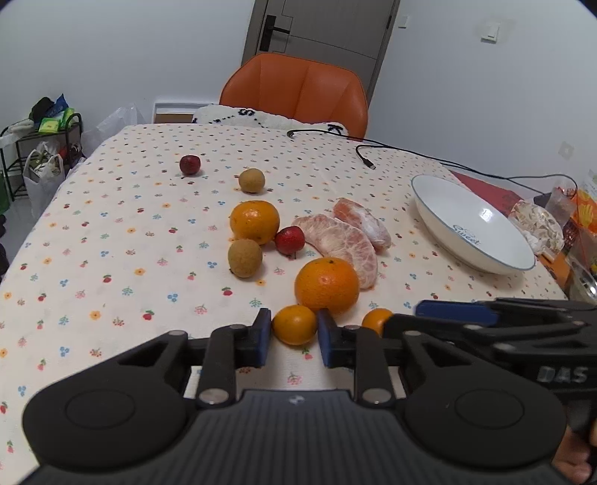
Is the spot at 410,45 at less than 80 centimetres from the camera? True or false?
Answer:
false
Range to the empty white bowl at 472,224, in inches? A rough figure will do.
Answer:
14 inches
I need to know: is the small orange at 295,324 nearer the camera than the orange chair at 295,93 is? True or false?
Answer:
true
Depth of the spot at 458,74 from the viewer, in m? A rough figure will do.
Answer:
0.94 metres
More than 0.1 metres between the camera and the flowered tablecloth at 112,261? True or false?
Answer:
true
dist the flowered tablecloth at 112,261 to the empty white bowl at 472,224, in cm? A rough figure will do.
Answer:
44 centimetres
